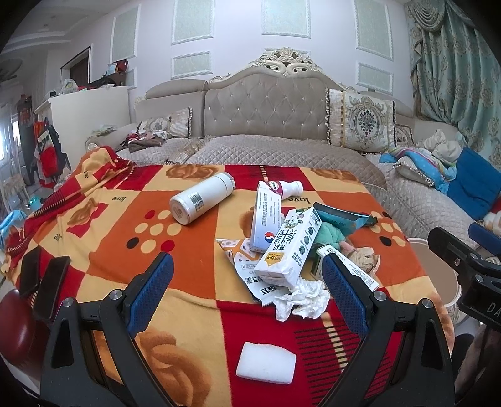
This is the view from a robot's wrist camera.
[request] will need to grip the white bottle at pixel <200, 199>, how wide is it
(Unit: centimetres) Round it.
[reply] Width-wise, the white bottle at pixel <200, 199> comes in at 6 centimetres.
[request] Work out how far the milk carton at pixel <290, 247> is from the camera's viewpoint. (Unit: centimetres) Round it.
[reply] The distance from the camera to the milk carton at pixel <290, 247> is 23 centimetres.
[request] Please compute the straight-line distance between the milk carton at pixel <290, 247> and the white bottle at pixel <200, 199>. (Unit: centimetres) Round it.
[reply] The 3D distance between the milk carton at pixel <290, 247> and the white bottle at pixel <200, 199> comes to 23 centimetres.
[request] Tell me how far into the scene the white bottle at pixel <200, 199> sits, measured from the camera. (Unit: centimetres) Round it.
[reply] The camera's distance to the white bottle at pixel <200, 199> comes out to 39 centimetres.
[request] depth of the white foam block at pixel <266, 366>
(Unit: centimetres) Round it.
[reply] The camera's distance to the white foam block at pixel <266, 366> comes out to 14 centimetres.
